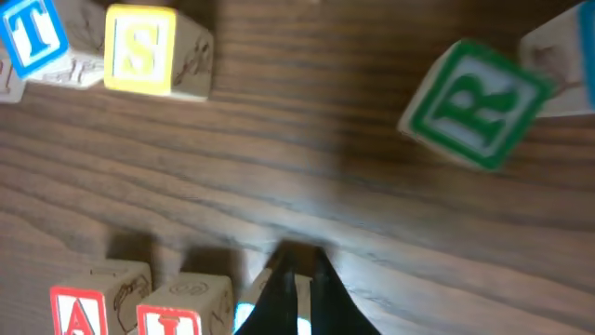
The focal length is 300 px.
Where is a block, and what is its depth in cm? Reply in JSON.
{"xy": [476, 105], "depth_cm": 8.9}
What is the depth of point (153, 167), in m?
0.150
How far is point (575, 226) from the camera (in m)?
0.113
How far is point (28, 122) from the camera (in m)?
0.165
